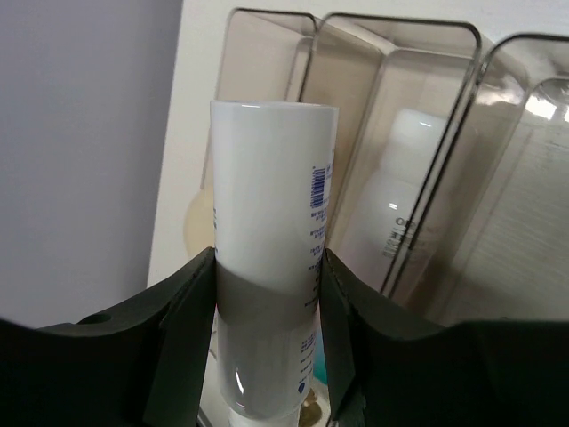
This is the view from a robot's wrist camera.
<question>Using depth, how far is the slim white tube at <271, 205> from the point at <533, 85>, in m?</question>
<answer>0.136 m.</answer>
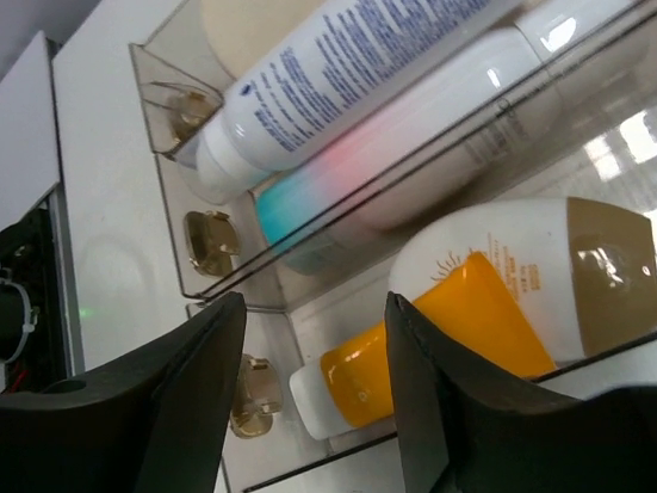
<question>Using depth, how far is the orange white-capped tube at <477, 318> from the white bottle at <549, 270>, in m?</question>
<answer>0.029 m.</answer>
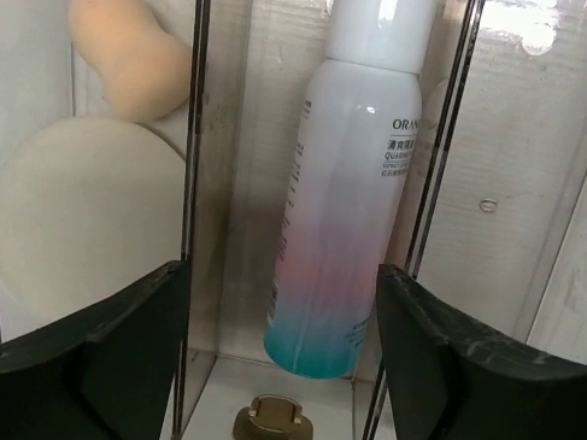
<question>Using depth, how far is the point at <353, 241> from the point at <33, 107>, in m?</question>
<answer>0.165 m.</answer>
